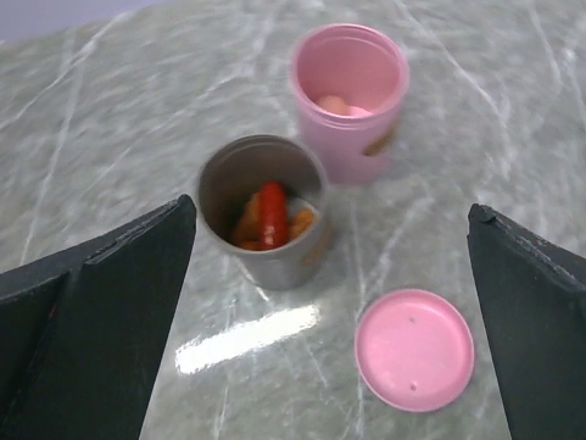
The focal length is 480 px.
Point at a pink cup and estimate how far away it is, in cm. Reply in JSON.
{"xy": [349, 61], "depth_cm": 49.5}
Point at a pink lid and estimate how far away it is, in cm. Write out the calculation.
Location: (414, 340)
Opposite edges: (414, 289), (414, 411)
Apparent span = 411 - 289 = 122 px
True span ≈ 11.0 cm
Depth = focal length × true span / apparent span = 480 × 11.0 / 122 = 43.3 cm
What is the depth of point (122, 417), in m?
0.104
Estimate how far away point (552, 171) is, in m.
0.566
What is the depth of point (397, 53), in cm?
44.3
